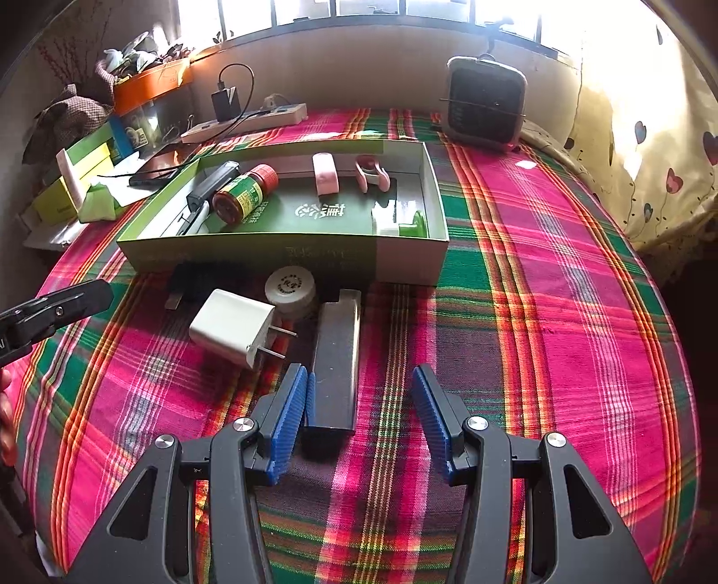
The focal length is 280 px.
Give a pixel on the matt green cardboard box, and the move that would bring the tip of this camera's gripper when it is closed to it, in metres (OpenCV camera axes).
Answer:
(287, 258), offset (-0.041, -0.061, 0.024)

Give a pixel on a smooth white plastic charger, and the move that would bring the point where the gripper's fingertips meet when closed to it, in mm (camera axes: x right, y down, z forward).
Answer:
(231,327), offset (-62, -24, -6)

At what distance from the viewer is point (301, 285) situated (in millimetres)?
140

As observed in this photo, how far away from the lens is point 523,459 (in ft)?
0.199

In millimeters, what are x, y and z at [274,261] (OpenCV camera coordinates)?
(-48, -23, 155)

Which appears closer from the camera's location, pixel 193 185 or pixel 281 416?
pixel 281 416

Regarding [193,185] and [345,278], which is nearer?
[345,278]

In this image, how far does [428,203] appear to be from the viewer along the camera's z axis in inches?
7.61

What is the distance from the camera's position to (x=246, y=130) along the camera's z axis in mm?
399

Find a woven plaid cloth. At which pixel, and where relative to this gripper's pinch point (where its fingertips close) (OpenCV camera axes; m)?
(561, 279), offset (0.149, -0.053, 0.032)

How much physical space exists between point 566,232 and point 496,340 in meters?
0.161

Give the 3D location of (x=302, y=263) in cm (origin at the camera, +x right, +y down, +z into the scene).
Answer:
(-3.1, -2.1, 15.5)

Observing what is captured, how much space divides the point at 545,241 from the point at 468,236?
0.074 m

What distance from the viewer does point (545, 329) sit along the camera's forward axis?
5.40 inches

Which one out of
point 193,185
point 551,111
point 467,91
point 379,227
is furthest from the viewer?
point 551,111

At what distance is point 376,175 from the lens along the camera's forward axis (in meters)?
0.216

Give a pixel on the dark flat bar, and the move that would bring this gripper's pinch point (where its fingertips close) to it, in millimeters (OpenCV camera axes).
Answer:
(337,360), offset (-10, -10, -5)

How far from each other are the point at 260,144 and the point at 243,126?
135mm

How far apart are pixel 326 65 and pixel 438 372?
1.996 feet

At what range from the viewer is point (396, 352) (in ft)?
0.443

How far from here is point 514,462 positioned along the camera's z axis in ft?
0.200
